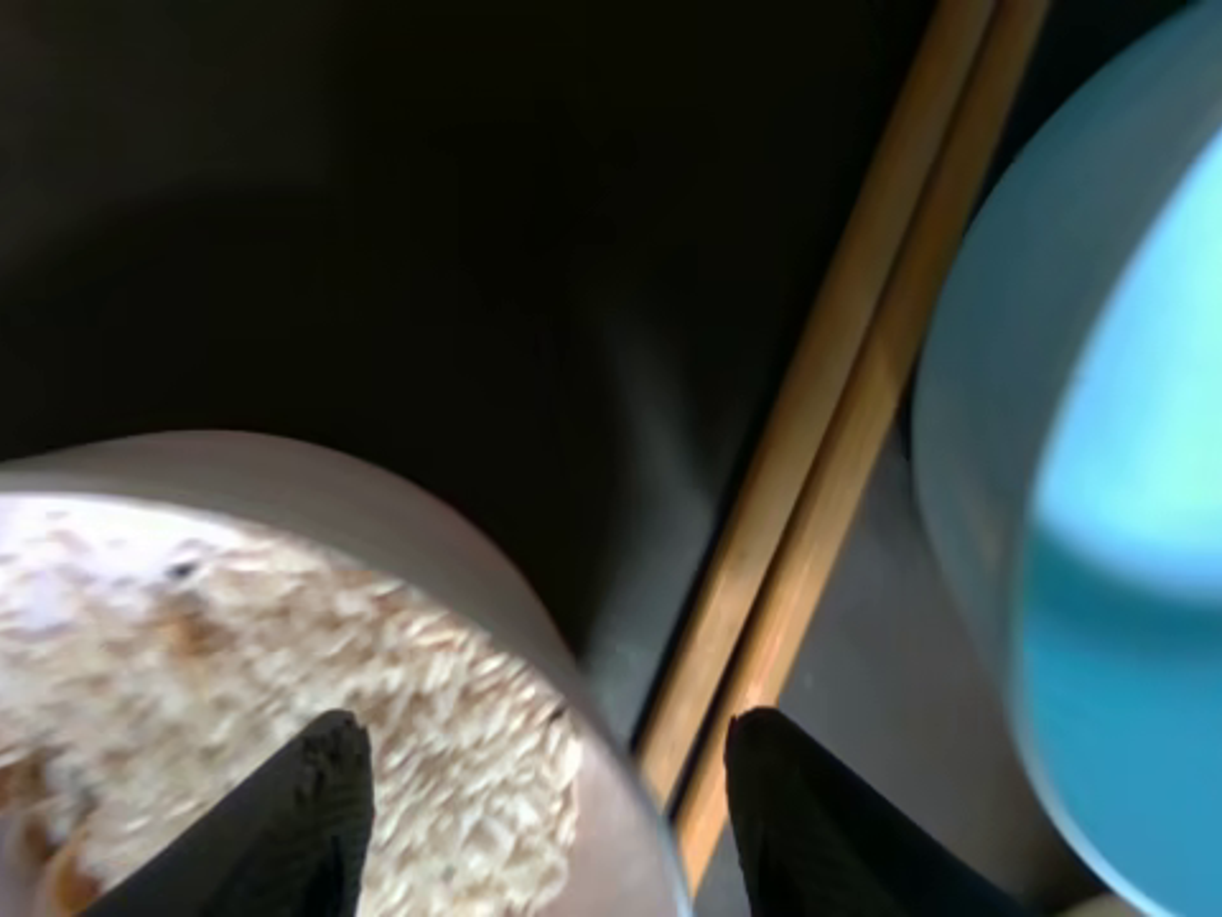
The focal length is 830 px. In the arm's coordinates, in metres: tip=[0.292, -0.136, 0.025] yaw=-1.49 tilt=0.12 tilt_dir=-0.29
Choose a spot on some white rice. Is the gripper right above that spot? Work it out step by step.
White rice: pixel (164, 666)
Where the gripper would land: (527, 651)
Gap right in the picture ≈ -0.053 m
Gap up in the picture ≈ -0.005 m
Picture right, in the arm's axes = (cos(yaw), sin(yaw)) = (cos(-1.49), sin(-1.49)) = (0.081, -0.997)
Picture up, in the arm's axes = (-sin(yaw), cos(yaw)) = (0.997, 0.081)
Move = gap right × picture right + gap up × picture up = -0.053 × (0.081, -0.997) + (-0.005) × (0.997, 0.081) = (-0.009, 0.052) m
Goal = tip + move = (0.292, -0.136) + (-0.009, 0.052) = (0.283, -0.084) m
Length of the move = √((-0.009)² + 0.052²) = 0.053 m
Lined up (within 0.02 m)? 0.053 ≥ 0.02, so no
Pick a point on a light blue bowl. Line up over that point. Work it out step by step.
Light blue bowl: pixel (1131, 403)
Where the gripper would land: (527, 651)
Gap right in the picture ≈ 0.086 m
Gap up in the picture ≈ 0.033 m
Picture right, in the arm's axes = (cos(yaw), sin(yaw)) = (cos(-1.49), sin(-1.49)) = (0.081, -0.997)
Picture up, in the arm's axes = (-sin(yaw), cos(yaw)) = (0.997, 0.081)
Move = gap right × picture right + gap up × picture up = 0.086 × (0.081, -0.997) + 0.033 × (0.997, 0.081) = (0.040, -0.083) m
Goal = tip + move = (0.292, -0.136) + (0.040, -0.083) = (0.332, -0.219) m
Length of the move = √(0.040² + (-0.083)²) = 0.092 m
Already lined up (within 0.02 m)? 0.092 ≥ 0.02, so no
